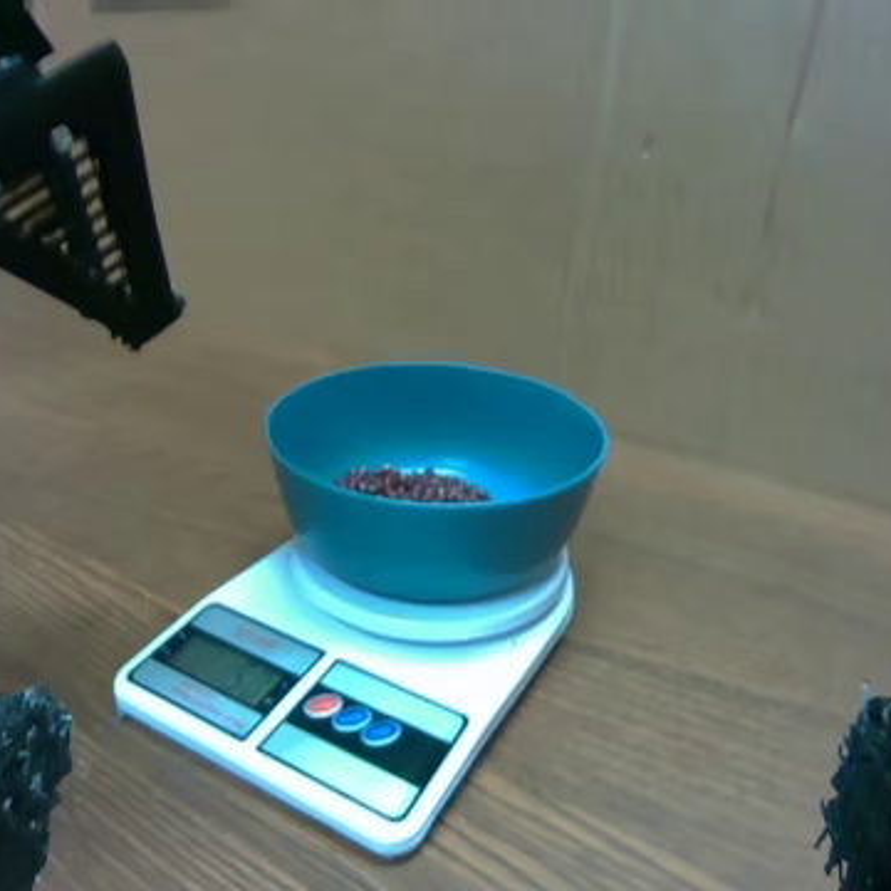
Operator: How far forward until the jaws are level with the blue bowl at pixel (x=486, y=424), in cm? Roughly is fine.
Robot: 36 cm
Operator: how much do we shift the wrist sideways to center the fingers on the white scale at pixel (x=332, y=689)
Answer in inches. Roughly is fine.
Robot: Left: 2 in
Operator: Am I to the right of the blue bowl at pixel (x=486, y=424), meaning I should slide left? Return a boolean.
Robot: False
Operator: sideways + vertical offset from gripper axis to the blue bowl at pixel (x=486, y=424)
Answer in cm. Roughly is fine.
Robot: Right: 1 cm / down: 12 cm
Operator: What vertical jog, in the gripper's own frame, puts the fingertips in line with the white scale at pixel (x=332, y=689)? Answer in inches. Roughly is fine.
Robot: Down: 7 in
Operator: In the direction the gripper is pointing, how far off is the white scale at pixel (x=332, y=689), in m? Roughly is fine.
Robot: 0.19 m
